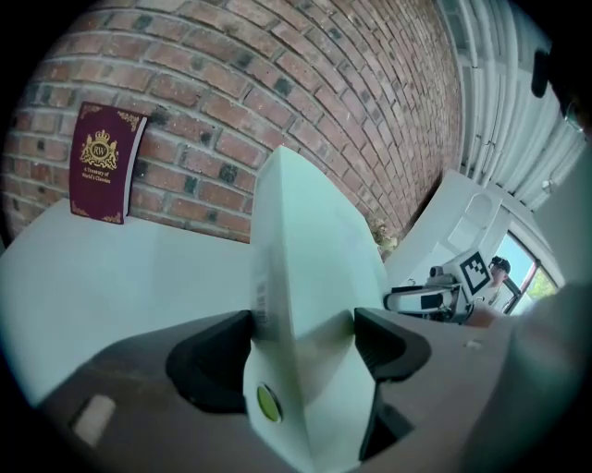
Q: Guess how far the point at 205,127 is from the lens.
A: 20.3cm.
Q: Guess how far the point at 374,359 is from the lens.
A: 6.1cm.
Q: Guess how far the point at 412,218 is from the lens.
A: 103.2cm.
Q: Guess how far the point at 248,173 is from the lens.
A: 30.4cm.
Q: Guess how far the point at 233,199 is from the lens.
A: 32.4cm.
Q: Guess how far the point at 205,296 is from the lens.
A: 20.6cm.
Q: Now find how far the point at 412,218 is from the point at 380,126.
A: 99.8cm.
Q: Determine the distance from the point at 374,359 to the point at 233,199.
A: 37.8cm.
